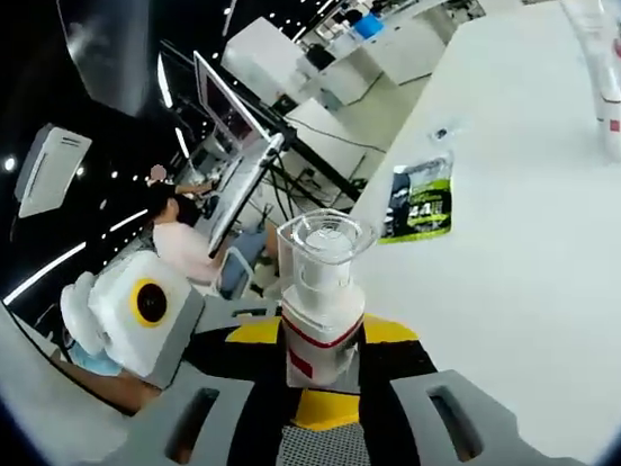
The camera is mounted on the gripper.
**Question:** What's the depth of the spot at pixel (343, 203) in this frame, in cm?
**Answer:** 194.4 cm

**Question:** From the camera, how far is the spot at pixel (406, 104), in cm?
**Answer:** 210.6 cm

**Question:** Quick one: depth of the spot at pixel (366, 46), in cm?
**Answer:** 219.3 cm

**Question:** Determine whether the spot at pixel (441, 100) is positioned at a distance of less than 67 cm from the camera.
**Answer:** yes

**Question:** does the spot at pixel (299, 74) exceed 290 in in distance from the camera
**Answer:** no

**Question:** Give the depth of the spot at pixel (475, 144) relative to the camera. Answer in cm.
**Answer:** 28.6 cm

